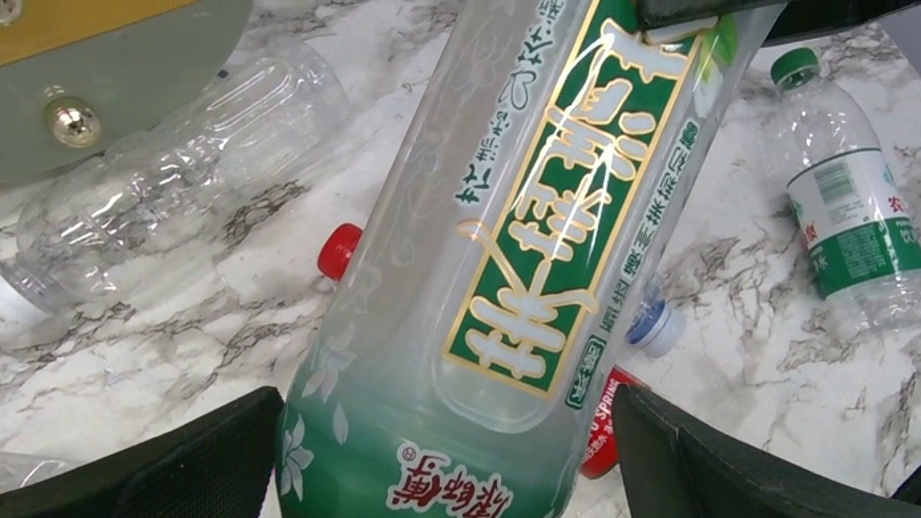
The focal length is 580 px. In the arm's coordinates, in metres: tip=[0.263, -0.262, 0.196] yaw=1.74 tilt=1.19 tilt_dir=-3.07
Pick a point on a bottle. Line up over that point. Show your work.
Bottle: at (877, 284)
Spot straight below the gripper: (446, 397)
Offset right in the image ≈ 0.319 m
Offset up in the image ≈ 0.111 m
Image right, in the arm's axes = (cos(yaw), sin(yaw)) = (cos(1.74), sin(1.74)) = (-0.168, 0.986)
Image up, in the arm's axes = (-sin(yaw), cos(yaw)) = (-0.986, -0.168)
Move = offset right × image right + offset up × image up = 0.319 × (-0.168, 0.986) + 0.111 × (-0.986, -0.168) = (-0.163, 0.296) m
Target = tip + move = (0.263, -0.262) + (-0.163, 0.296) = (0.100, 0.034) m
Length of the move = √((-0.163)² + 0.296²) = 0.338 m
Lined up already (within 0.02 m)? 0.338 ≥ 0.02, so no
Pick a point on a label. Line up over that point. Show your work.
Label: at (851, 206)
Spot straight below the gripper: (446, 397)
Offset right in the image ≈ 0.306 m
Offset up in the image ≈ 0.166 m
Image right, in the arm's axes = (cos(yaw), sin(yaw)) = (cos(1.74), sin(1.74)) = (-0.168, 0.986)
Image up, in the arm's axes = (-sin(yaw), cos(yaw)) = (-0.986, -0.168)
Move = offset right × image right + offset up × image up = 0.306 × (-0.168, 0.986) + 0.166 × (-0.986, -0.168) = (-0.215, 0.274) m
Target = tip + move = (0.263, -0.262) + (-0.215, 0.274) = (0.048, 0.012) m
Length of the move = √((-0.215)² + 0.274²) = 0.348 m
Lined up already (within 0.02 m)? 0.348 ≥ 0.02, so no
